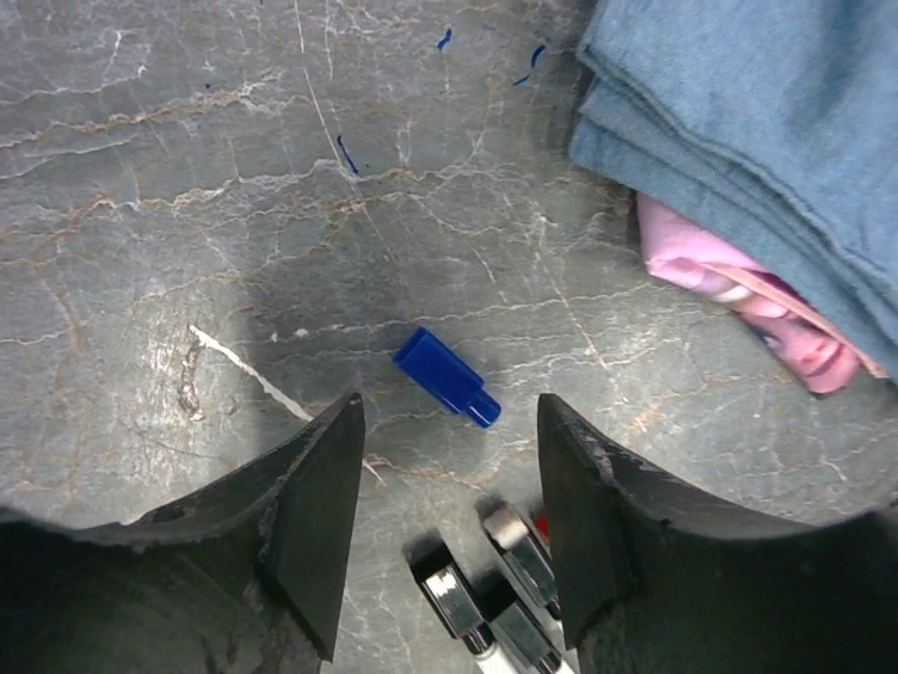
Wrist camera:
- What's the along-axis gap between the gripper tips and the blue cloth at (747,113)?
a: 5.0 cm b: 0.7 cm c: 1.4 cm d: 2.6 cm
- a
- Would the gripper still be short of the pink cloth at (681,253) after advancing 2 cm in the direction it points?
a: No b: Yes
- b
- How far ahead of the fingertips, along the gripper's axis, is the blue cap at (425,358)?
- 1.0 cm
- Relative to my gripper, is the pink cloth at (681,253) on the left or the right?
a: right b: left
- a
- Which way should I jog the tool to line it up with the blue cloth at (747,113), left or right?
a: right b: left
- a
